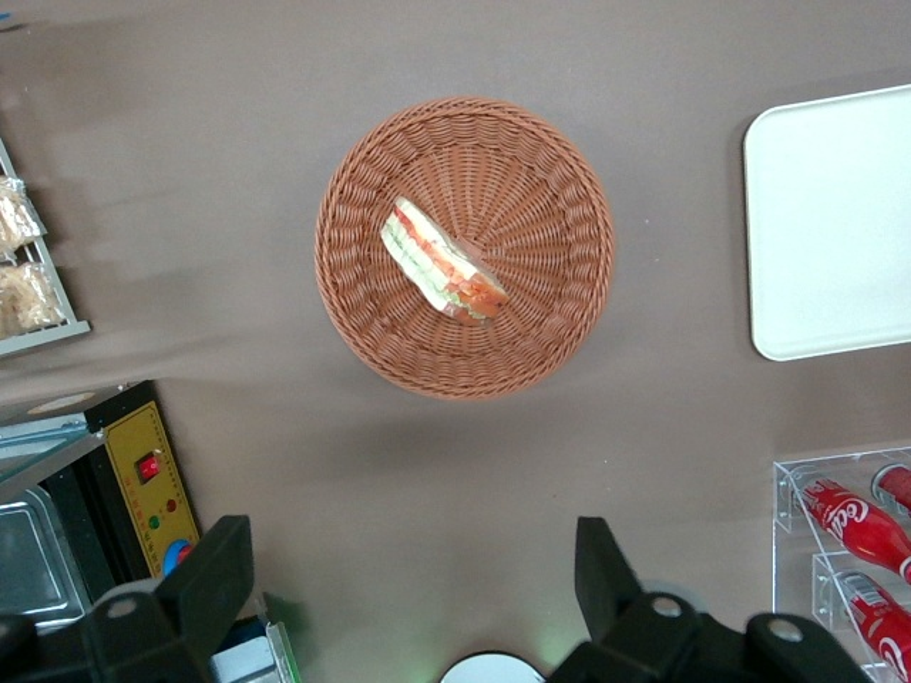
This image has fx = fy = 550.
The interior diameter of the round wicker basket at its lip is 27 cm.
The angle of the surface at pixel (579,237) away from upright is 35°.
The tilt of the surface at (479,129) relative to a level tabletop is 57°.
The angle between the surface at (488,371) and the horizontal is 52°.
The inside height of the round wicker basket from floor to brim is 4 cm.
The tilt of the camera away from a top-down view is 12°.
